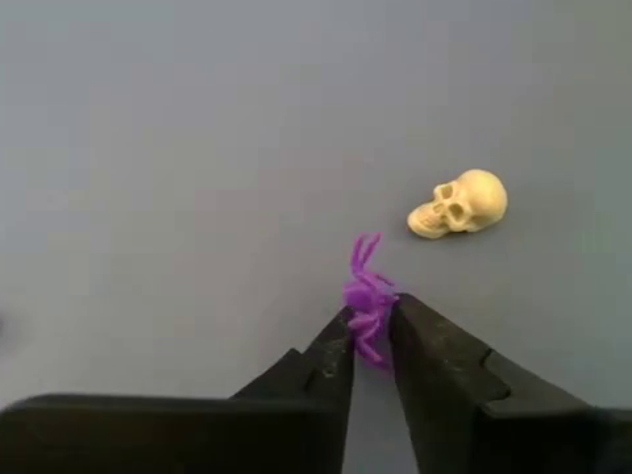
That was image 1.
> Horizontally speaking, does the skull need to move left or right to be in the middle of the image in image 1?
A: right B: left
B
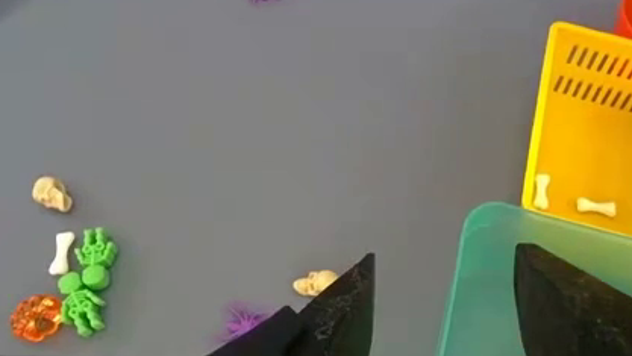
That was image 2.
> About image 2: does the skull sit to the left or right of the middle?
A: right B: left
B
